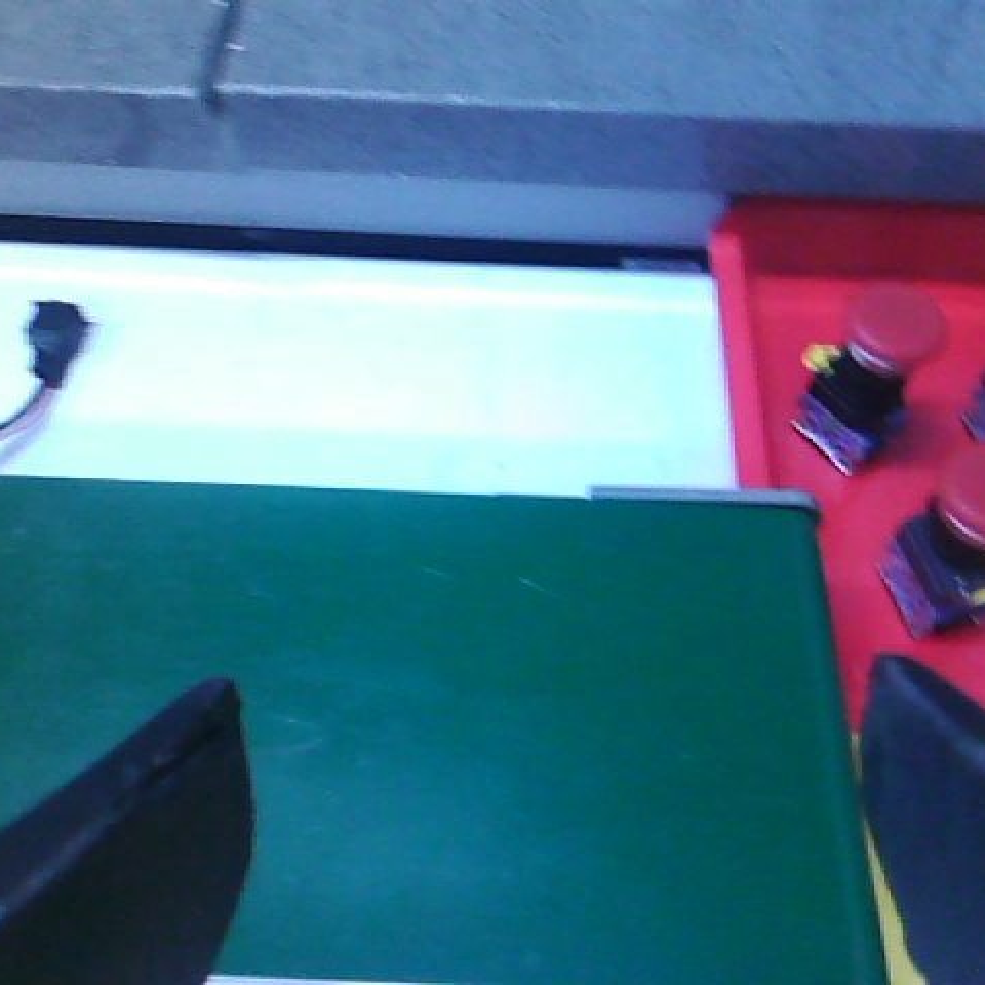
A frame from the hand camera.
Prompt: If this photo were flipped vertically, would the small black connector seen at (x=56, y=329) appear on the left or right side of the gripper?
A: right B: left
Response: B

Prompt: Holding the small black connector seen at (x=56, y=329) still, which way must the gripper be shifted, right or left as the camera sees it, to end up at the small black connector seen at (x=56, y=329)?
A: right B: left
Response: B

